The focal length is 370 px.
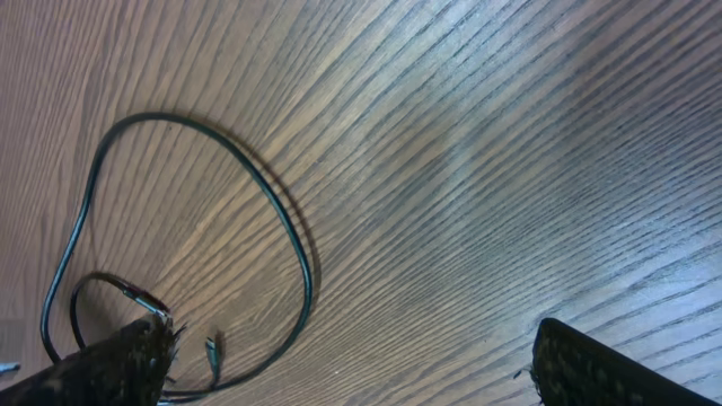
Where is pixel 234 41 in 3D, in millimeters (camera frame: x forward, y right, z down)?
(193, -66, -85)

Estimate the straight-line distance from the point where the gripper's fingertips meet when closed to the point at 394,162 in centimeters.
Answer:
10.7

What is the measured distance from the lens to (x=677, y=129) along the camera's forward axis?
0.137 meters

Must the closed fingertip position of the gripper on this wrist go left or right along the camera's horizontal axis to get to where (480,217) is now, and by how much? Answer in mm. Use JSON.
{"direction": "right", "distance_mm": 60}

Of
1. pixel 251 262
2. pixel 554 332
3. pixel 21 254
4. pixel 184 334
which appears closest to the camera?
pixel 554 332

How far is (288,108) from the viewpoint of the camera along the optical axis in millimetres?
196

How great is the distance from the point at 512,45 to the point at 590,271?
4.23 inches

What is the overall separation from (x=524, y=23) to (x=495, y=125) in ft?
0.135

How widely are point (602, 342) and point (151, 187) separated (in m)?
0.291

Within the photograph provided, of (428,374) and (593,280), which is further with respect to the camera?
(428,374)

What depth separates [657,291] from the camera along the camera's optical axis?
16.0 cm

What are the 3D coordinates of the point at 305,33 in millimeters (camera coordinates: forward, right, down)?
(178, -26, -82)

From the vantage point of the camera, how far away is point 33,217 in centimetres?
33.8

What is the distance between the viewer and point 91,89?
247mm

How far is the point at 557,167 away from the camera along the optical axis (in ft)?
0.516

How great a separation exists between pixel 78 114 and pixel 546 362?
1.046ft

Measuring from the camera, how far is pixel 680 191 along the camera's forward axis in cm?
14.4

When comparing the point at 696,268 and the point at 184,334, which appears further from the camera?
the point at 184,334

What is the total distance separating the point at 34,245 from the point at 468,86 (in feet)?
1.395

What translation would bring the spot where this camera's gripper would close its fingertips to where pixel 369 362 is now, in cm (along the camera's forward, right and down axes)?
(14.8, 0.8, 7.2)

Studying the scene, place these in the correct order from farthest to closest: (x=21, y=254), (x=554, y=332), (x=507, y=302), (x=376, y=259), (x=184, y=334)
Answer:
(x=21, y=254)
(x=184, y=334)
(x=376, y=259)
(x=507, y=302)
(x=554, y=332)

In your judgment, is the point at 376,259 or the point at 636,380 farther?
the point at 376,259

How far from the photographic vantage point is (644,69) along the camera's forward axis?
0.134 metres

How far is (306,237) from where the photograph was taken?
0.223m

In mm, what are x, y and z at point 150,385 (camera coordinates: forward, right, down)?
(84, -48, 43)

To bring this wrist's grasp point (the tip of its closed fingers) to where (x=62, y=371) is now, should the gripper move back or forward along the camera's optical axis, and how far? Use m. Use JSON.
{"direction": "back", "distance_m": 0.033}

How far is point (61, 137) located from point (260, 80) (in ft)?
0.637
